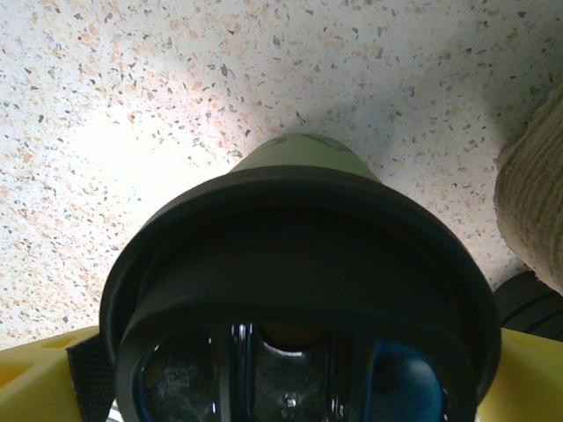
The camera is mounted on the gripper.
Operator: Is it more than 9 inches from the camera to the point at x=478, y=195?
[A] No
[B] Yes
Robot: A
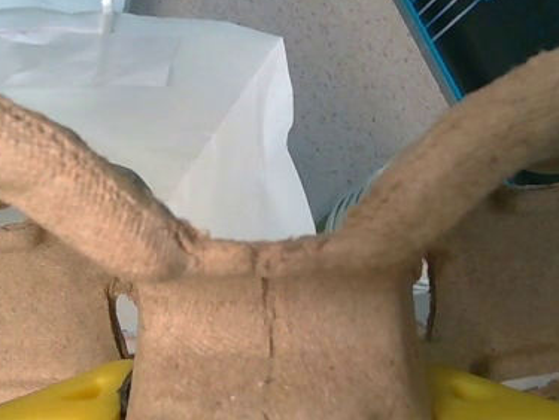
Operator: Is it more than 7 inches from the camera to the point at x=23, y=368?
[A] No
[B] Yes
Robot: A
